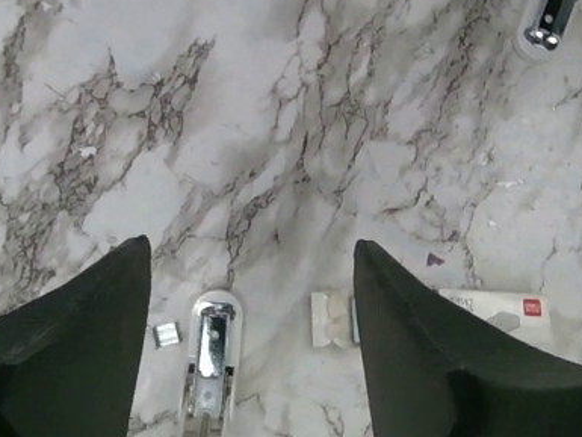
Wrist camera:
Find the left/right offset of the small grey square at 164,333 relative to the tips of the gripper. Should be 54 mm left.
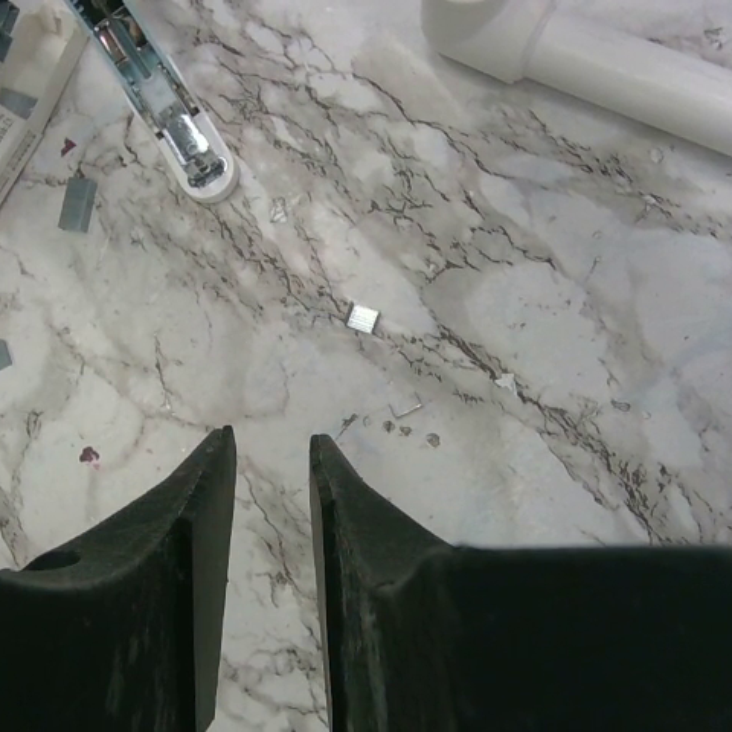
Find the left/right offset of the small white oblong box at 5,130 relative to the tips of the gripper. Should be 130 mm left.
